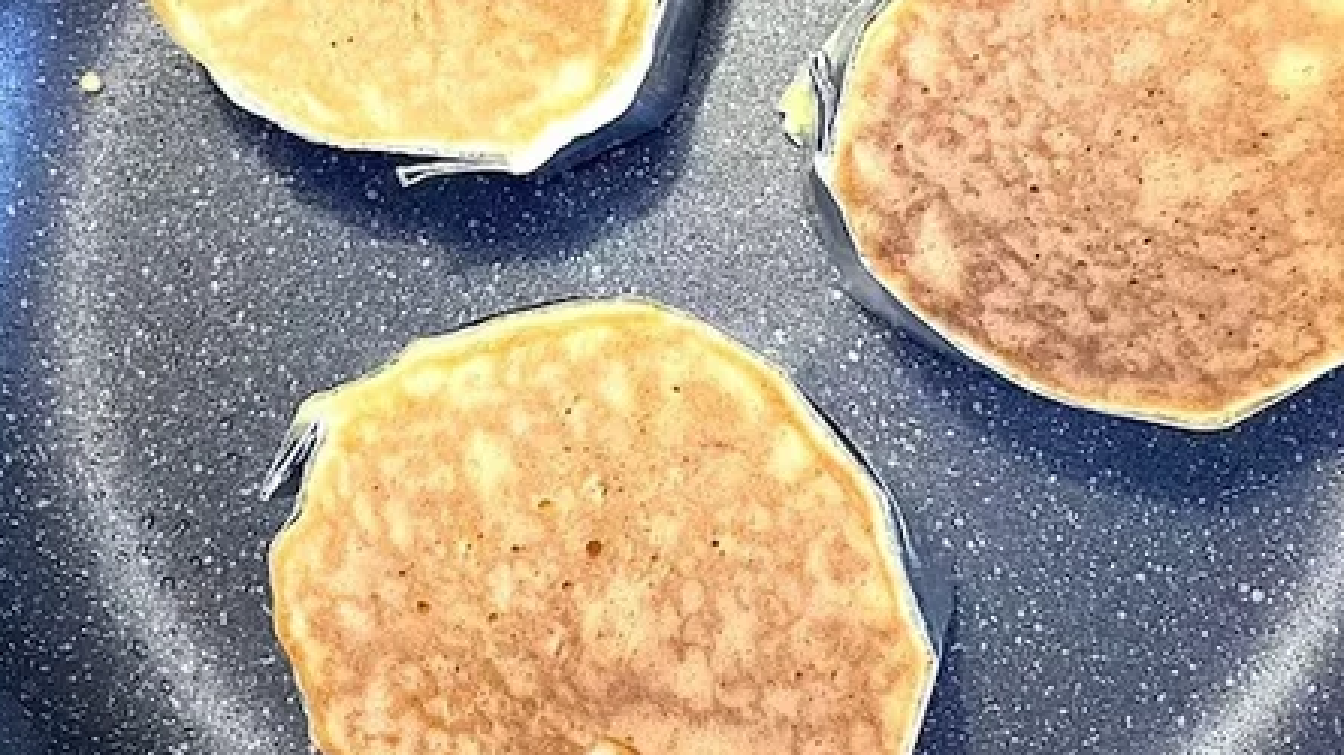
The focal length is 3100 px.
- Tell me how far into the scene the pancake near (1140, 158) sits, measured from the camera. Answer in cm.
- 43.6cm
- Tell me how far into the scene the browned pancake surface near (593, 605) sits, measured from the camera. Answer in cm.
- 43.6cm
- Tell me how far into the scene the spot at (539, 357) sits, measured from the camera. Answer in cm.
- 43.5cm
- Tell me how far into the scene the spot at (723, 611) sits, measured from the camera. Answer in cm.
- 43.5cm
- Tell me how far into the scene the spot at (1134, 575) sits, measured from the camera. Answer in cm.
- 45.3cm
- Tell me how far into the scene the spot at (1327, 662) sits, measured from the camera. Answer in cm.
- 45.3cm
